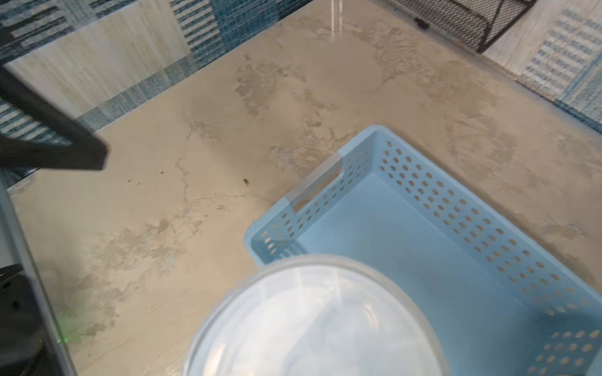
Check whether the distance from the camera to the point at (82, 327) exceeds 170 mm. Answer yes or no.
Yes.

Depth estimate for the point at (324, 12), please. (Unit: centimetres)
61.4 cm.

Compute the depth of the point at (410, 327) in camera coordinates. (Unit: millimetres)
72 mm.

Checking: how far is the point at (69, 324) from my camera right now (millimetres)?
365 mm.

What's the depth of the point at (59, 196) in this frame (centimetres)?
46.0 cm.

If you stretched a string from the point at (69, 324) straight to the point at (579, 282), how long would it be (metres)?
0.562 m.

